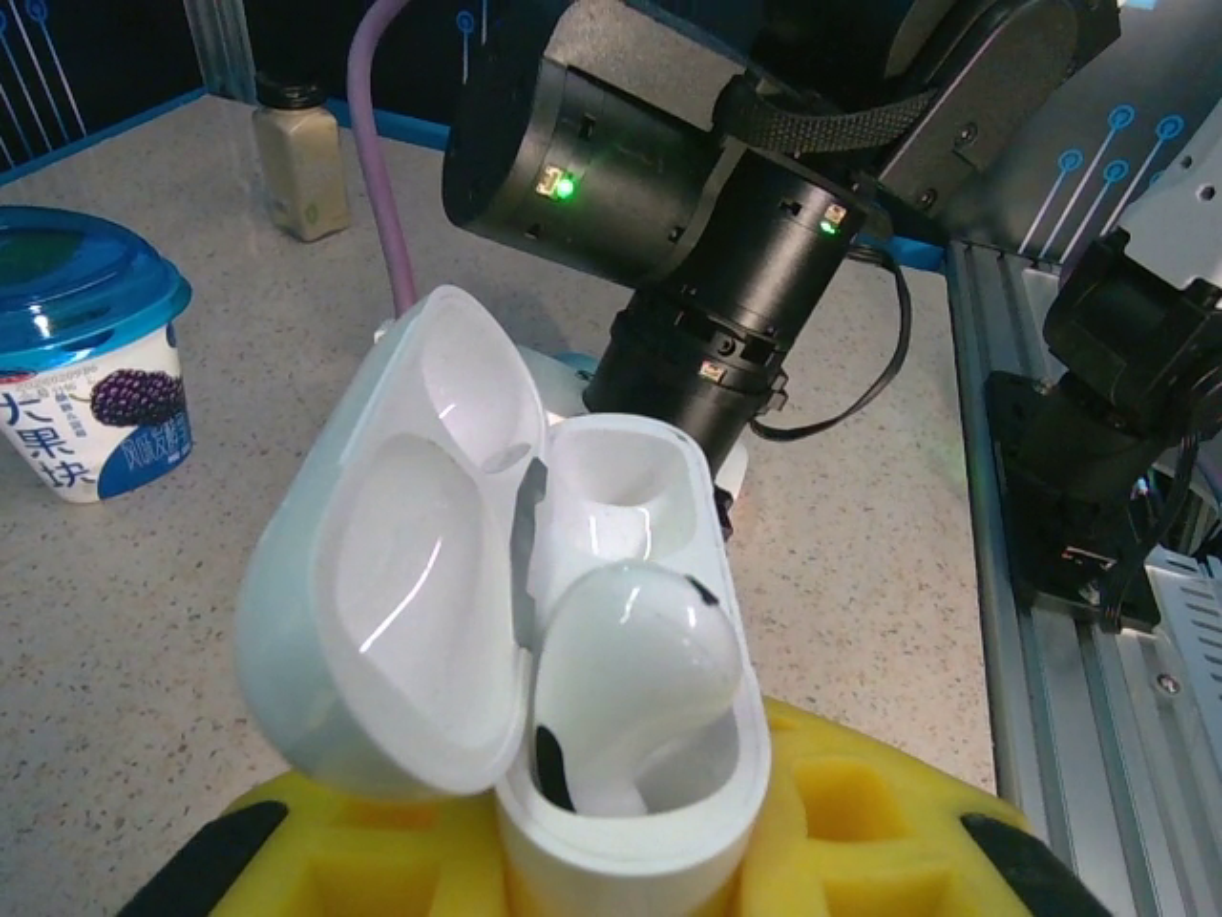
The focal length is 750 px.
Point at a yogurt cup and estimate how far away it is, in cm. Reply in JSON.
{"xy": [86, 373], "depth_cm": 30.1}
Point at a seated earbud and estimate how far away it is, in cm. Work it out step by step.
Location: (642, 660)
Endpoints: (539, 660), (711, 723)
Span in the image = sqrt((711 - 539)^2 + (723 - 660)^2) = 183 px
Real span ≈ 1.5 cm
Distance = focal length * real span / span in the image = 750 * 1.5 / 183 = 6.1 cm
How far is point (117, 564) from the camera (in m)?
0.33
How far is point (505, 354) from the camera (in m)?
0.09
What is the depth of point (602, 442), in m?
0.09
